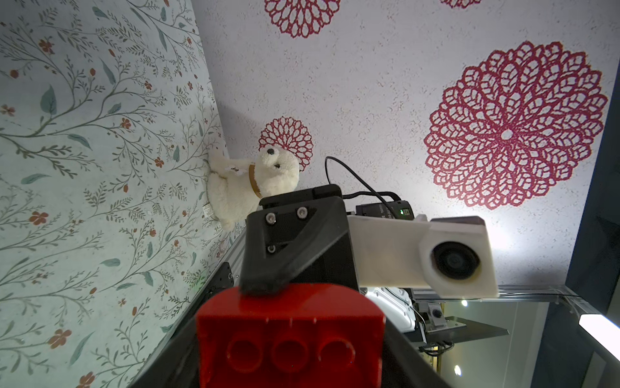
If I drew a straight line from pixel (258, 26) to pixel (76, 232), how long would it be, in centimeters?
58.0 cm.

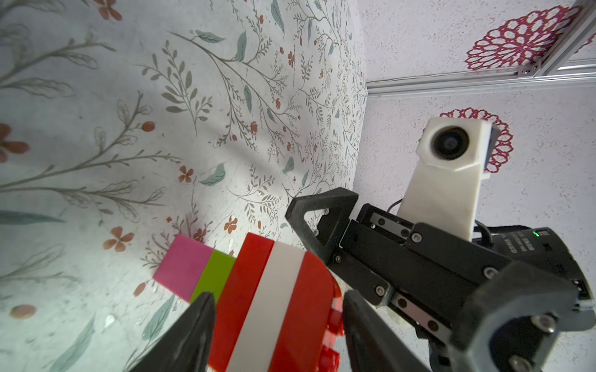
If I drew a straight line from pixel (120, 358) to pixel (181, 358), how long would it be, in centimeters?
9.8 cm.

